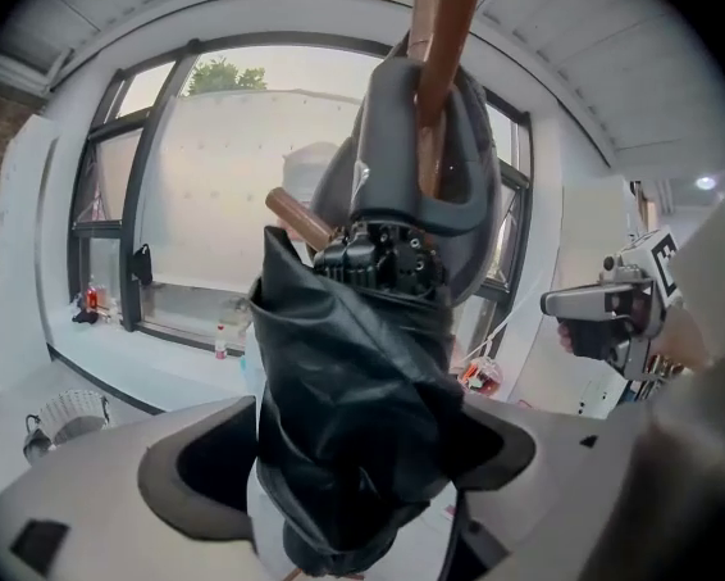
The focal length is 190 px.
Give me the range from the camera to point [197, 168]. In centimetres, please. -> About 81.4 centimetres.
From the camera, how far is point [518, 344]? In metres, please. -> 1.107 metres.
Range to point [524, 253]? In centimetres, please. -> Point [524, 253] sits about 116.8 centimetres away.
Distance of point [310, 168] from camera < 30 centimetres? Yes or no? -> No
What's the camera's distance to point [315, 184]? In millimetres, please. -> Looks like 408 millimetres.
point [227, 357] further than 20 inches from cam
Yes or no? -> Yes
